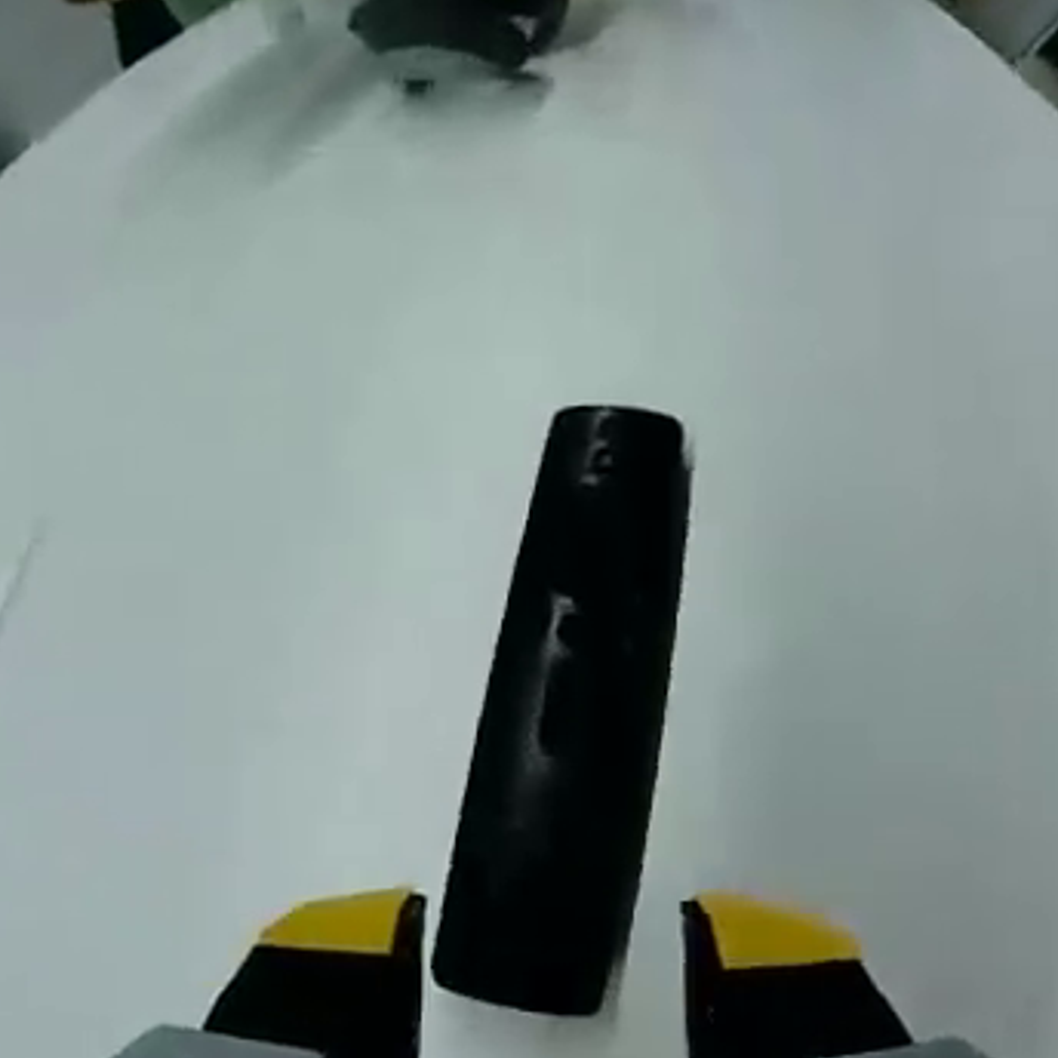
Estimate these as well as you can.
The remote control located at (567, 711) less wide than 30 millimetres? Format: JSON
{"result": false}

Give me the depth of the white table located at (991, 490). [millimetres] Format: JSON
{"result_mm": 178}

